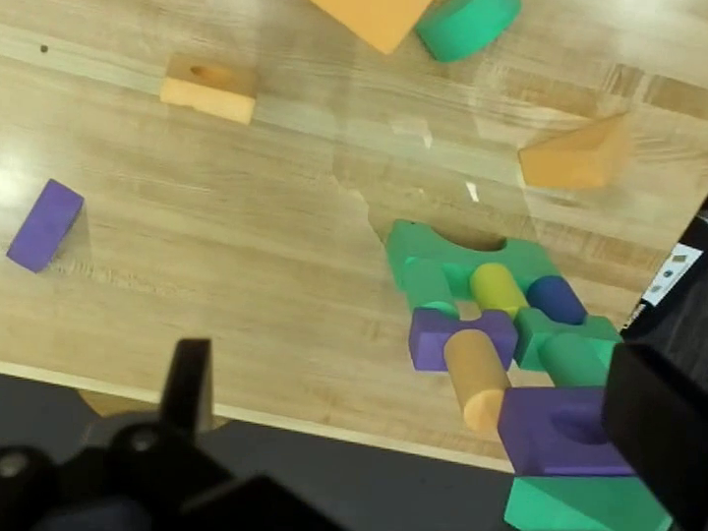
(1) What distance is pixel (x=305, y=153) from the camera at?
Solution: Roughly 687 millimetres
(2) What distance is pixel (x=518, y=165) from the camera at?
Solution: Roughly 713 millimetres
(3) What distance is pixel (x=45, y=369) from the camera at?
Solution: Roughly 787 millimetres
